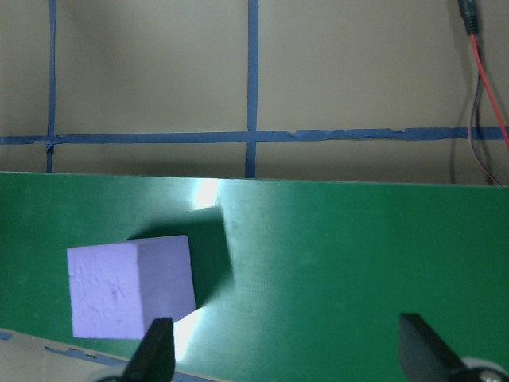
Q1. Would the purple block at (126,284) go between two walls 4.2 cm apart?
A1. nope

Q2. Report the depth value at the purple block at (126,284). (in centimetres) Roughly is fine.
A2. I'd say 24 cm.

